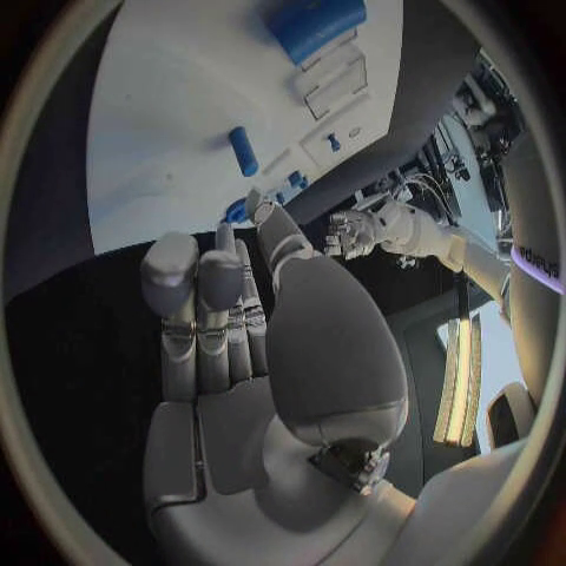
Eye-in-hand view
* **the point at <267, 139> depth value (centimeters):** 15.8
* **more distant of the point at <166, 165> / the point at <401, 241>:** point at <401, 241>
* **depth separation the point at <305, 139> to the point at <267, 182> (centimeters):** 6.2
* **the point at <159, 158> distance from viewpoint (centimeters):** 10.0
